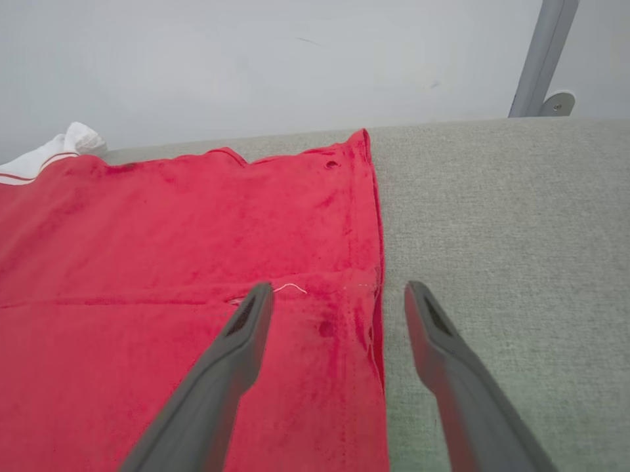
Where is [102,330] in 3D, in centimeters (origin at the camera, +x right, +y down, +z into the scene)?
(-11.8, 5.3, 18.5)

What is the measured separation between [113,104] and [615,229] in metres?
0.571

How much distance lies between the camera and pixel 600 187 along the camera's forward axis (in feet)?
0.666

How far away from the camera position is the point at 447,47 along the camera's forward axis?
0.360 metres

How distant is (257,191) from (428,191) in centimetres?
12.5

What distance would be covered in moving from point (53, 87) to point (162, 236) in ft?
1.294

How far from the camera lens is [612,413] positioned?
0.126 metres

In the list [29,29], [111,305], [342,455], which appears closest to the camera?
[342,455]

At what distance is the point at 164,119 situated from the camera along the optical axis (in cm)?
47.8

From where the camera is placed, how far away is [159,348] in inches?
6.82

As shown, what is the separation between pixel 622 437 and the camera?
0.120 m

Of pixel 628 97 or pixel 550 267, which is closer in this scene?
pixel 550 267

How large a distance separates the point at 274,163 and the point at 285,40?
0.655ft

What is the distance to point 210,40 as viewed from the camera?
384mm

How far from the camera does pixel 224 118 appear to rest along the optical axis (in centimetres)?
46.6

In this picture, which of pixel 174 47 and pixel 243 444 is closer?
pixel 243 444

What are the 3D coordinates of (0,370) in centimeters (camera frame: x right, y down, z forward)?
(-17.3, 7.4, 18.1)

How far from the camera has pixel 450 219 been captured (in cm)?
20.3

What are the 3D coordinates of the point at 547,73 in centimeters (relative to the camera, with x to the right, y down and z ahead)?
(28.7, -20.2, 38.0)

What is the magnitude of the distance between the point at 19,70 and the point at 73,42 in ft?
0.346

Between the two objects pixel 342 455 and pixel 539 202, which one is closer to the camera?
pixel 342 455

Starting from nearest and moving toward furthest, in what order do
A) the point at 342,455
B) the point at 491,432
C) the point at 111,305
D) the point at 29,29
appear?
the point at 491,432
the point at 342,455
the point at 111,305
the point at 29,29

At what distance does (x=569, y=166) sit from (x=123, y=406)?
1.013 ft
